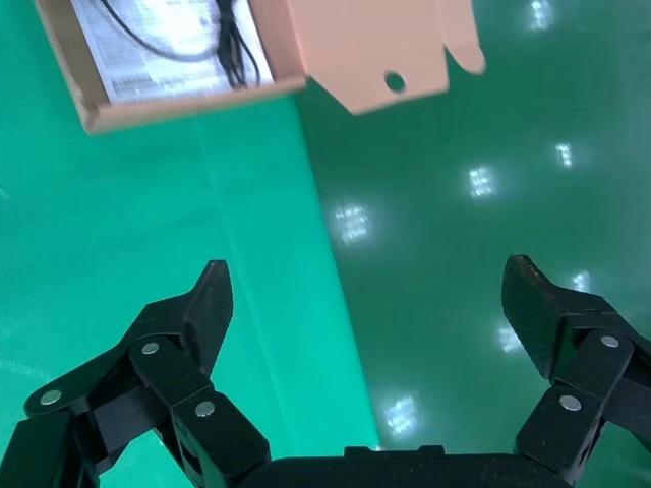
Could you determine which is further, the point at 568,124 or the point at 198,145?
the point at 568,124

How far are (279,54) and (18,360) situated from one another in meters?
0.31

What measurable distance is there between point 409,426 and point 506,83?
1.336ft

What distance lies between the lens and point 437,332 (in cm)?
49.9

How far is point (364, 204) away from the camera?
46.0cm

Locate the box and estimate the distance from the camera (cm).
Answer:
[189,102], 33.5 cm

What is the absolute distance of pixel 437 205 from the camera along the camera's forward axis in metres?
0.48

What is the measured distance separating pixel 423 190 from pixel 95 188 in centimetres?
30.9

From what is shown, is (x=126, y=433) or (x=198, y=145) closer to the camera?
(x=126, y=433)

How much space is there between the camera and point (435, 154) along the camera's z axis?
47.0cm

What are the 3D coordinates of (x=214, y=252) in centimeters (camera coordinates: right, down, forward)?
(-9.7, 0.8, 39.0)

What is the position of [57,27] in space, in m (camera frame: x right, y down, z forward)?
(-0.191, -0.155, 0.322)

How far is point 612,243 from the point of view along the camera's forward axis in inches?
23.94

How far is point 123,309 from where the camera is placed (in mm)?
347

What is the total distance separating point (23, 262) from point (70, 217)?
0.04 meters

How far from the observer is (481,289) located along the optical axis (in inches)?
20.20

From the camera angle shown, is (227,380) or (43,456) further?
(227,380)

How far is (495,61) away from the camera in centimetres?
49.1
